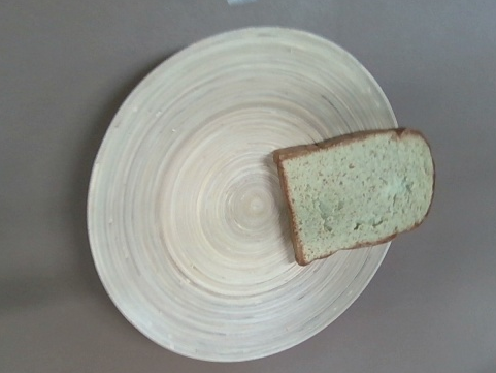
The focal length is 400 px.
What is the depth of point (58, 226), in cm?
33.6
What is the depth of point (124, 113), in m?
0.29
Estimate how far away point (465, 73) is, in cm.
41.8
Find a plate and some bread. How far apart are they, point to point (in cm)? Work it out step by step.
Plate: pixel (190, 230), depth ≈ 37.0 cm
Bread: pixel (357, 189), depth ≈ 37.5 cm
Gap across the image ≈ 16.1 cm
Depth gap = 37.5 - 37.0 = 0.5 cm
Total distance = sqrt(gap across the image^2 + depth gap^2) = sqrt(16.1^2 + 0.5^2) = 16.1 cm
